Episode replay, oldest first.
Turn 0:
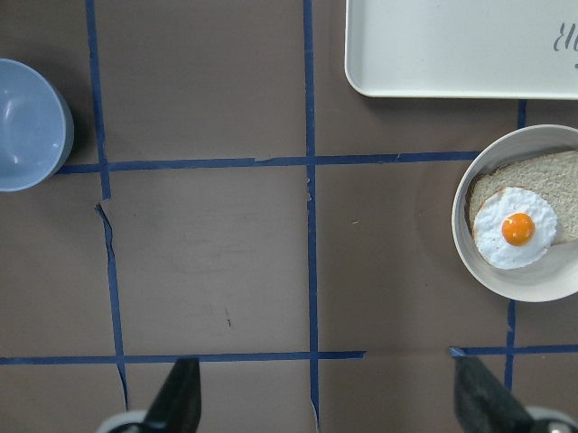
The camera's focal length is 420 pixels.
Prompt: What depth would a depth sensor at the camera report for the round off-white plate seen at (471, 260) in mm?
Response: 474 mm or so.

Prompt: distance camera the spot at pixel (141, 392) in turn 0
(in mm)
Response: Estimated at 525 mm.

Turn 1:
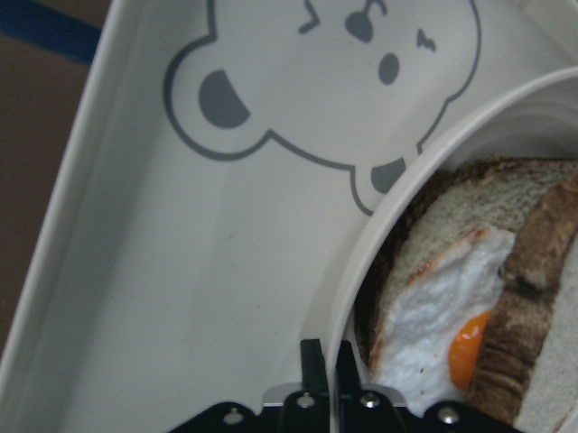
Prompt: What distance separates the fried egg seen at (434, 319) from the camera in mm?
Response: 171 mm, roughly.

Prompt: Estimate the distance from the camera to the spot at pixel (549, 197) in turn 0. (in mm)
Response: Looks like 465 mm.

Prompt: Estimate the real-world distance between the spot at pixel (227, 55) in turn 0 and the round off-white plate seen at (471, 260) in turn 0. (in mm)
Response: approx 359 mm

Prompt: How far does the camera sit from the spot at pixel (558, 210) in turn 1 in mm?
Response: The spot at pixel (558, 210) in turn 1 sits about 168 mm away.

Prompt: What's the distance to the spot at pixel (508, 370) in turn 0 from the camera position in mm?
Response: The camera is 516 mm from the spot at pixel (508, 370) in turn 0.

